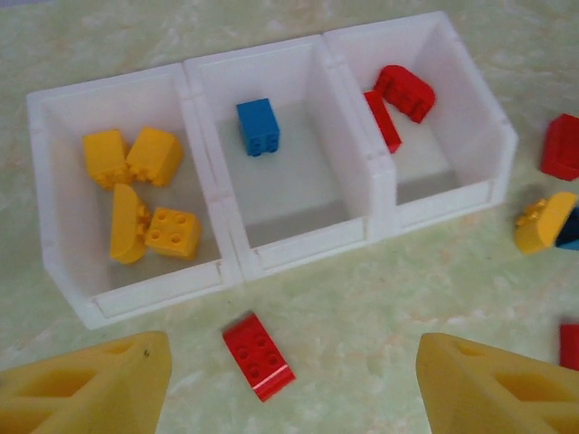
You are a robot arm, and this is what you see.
If a hook dragged the yellow-orange lego located at column 156, row 155 horizontally until it reached the nearer side edge of the picture, would it move left or right?
Answer:
Left.
The arm sets a ruler down so it separates the red lego located at column 260, row 361 from the yellow-orange lego located at column 156, row 155. Which side of the ruler is the yellow-orange lego located at column 156, row 155 on in the image, left or right?
Answer:
Left.
Viewing this photo on a small screen that starts at the top and scrolls down, which of the blue lego located at column 260, row 128 or the red lego located at column 260, row 361 comes into view last?
Answer:
The red lego.
